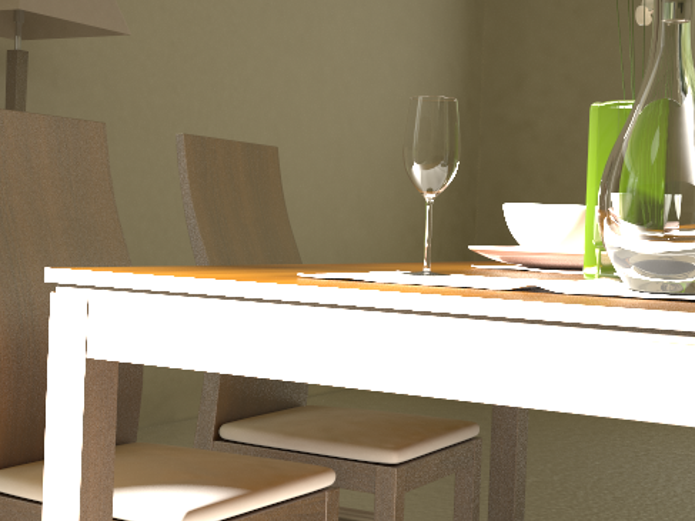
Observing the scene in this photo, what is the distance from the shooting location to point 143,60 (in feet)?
16.4

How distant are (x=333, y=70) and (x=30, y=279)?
4423 mm

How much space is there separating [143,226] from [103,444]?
3.59 m

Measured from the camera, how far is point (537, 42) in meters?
7.62

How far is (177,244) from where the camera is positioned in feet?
17.2

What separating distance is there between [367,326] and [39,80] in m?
3.48

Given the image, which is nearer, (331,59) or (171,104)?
(171,104)

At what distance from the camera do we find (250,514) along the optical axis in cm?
181

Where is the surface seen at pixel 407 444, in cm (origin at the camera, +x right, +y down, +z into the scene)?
(11, 33, 225)

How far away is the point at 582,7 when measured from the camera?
24.5 ft

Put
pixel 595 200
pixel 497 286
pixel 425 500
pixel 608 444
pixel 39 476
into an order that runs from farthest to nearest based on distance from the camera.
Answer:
pixel 608 444 → pixel 425 500 → pixel 39 476 → pixel 595 200 → pixel 497 286

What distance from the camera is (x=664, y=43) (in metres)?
1.38

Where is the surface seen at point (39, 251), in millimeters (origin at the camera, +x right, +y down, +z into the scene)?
(-487, -14, 2006)

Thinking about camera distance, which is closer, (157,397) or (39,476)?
(39,476)

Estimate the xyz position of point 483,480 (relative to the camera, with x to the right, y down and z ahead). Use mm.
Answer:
(463, 750, 4333)

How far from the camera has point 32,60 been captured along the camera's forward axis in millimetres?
4485

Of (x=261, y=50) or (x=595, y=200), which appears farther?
(x=261, y=50)

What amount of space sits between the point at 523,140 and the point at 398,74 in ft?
3.82

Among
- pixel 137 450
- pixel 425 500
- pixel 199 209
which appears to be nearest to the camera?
pixel 137 450

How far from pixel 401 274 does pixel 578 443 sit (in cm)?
371

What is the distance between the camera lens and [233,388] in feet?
7.98

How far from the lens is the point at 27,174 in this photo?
2.04 m

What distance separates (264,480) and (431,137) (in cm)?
59
